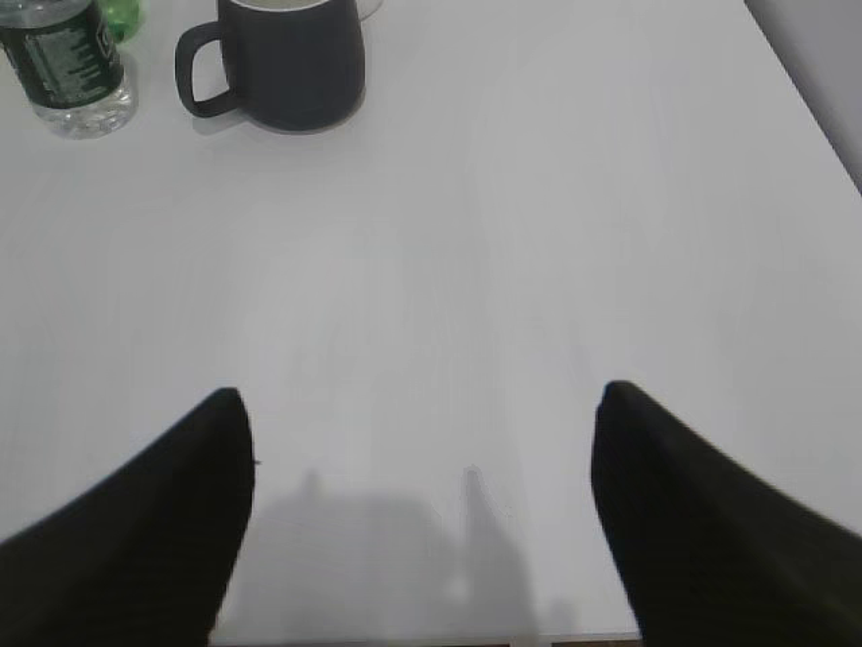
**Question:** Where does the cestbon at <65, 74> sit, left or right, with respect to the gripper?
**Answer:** left

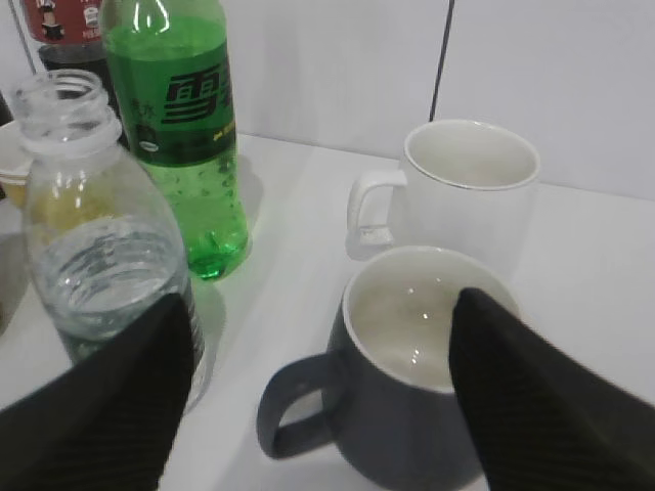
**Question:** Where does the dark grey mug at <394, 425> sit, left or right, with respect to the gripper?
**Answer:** right

